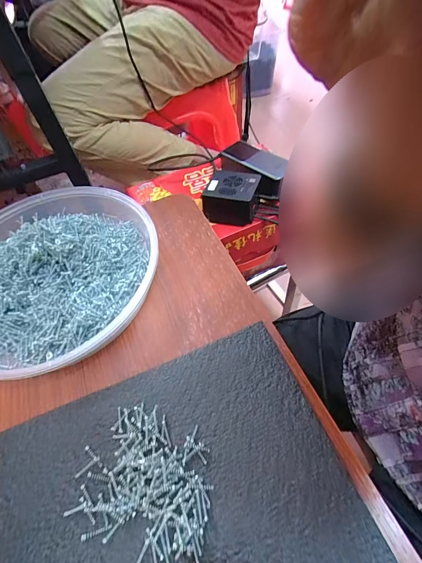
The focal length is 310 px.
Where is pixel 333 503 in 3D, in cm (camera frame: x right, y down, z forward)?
(8.3, 15.1, 20.9)

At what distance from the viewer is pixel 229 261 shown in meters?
0.36

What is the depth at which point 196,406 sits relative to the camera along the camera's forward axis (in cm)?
25.4

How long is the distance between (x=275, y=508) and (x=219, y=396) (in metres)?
0.08

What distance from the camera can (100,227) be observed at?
37.7cm

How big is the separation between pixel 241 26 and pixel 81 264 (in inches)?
24.09

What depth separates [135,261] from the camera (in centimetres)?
34.6

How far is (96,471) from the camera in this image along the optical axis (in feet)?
0.76

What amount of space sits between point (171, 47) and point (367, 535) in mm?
740

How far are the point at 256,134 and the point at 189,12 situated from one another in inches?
41.10

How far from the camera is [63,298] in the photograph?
1.029ft

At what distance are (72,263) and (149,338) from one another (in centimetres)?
12.4

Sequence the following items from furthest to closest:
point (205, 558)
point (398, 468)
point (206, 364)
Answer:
1. point (398, 468)
2. point (206, 364)
3. point (205, 558)

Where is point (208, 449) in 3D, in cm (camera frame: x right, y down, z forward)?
(-0.2, 12.8, 23.5)

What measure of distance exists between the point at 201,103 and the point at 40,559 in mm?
819

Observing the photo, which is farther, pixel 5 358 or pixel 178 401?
pixel 5 358

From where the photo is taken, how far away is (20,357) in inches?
11.64

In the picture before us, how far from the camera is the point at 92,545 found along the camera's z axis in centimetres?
20.9

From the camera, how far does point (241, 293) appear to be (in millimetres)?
326

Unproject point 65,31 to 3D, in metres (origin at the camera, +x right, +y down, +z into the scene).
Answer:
(-0.350, -0.602, 0.744)

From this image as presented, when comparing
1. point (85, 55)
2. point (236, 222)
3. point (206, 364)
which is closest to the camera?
point (206, 364)

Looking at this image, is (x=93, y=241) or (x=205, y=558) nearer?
(x=205, y=558)

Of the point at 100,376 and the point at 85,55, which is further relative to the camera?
the point at 85,55
